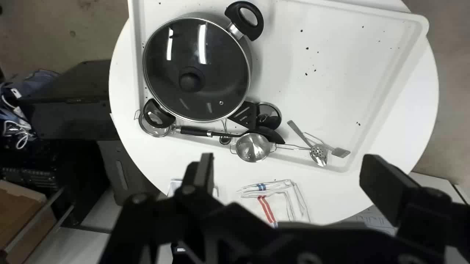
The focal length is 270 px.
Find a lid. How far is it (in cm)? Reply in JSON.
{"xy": [196, 70], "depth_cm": 56.1}
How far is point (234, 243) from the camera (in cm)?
8.5
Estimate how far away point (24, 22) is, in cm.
154.2
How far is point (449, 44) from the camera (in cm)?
119.7
